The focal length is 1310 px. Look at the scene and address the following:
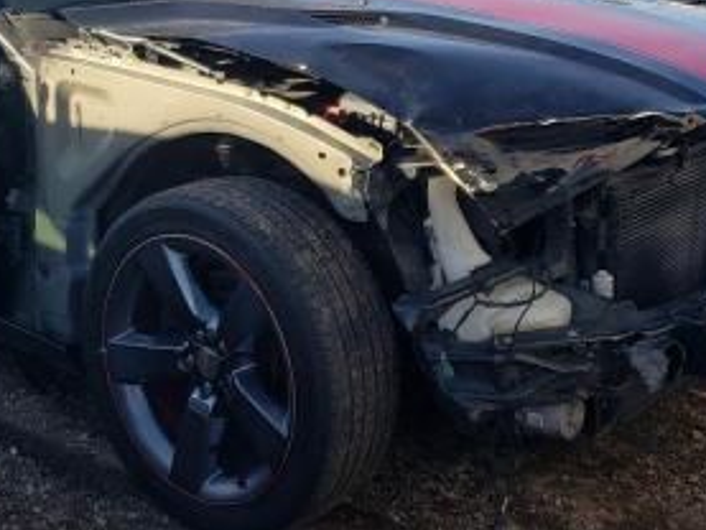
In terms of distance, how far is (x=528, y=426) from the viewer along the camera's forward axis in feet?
8.93

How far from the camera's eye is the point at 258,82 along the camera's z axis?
9.23 feet

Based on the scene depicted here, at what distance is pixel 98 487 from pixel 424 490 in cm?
77

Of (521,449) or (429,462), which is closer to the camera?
(521,449)

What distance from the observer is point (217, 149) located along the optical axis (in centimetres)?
297

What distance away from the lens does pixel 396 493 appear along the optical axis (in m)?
3.19

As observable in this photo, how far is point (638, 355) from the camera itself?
2.74 m

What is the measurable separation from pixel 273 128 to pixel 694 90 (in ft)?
3.07

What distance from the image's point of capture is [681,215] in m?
3.15

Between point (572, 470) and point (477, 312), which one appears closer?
point (477, 312)

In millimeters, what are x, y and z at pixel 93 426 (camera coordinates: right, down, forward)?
(-680, 421, 3450)

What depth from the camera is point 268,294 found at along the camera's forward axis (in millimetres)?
2668

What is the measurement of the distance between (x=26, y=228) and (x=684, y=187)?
1.61 metres

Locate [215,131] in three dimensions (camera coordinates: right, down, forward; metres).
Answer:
(-0.30, -0.29, 2.88)

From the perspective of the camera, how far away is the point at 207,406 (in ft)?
9.51

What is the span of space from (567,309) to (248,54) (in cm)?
87

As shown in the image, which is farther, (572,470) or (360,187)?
(572,470)

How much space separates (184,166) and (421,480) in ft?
3.11

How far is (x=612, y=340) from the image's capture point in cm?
272

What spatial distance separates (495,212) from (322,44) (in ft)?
1.97

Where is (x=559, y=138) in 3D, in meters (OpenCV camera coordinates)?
(0.42, -0.26, 2.70)
